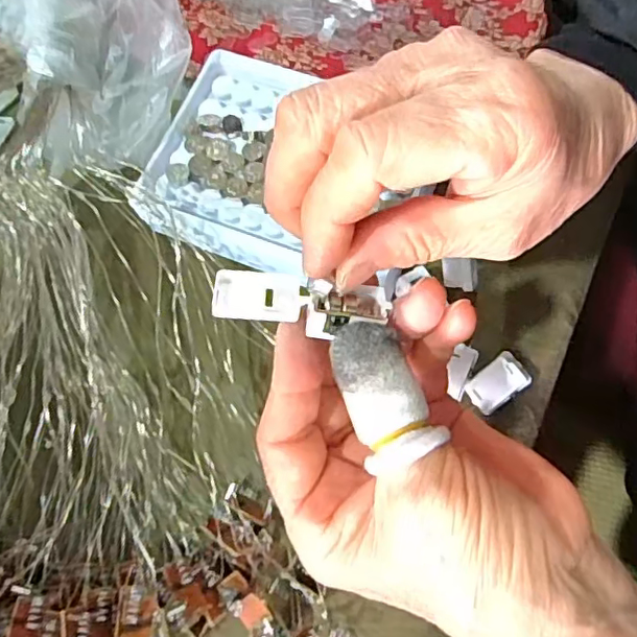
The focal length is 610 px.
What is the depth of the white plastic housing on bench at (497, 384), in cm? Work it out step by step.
Edges: (471, 405), (521, 364)
Physical size ≈ 2.9 cm
Size in pixels = √((521 - 471)² + (405 - 364)²) = 65 px
Depth = focal length × physical size / size in pixels = 610 × 2.9 / 65 = 27.2 cm
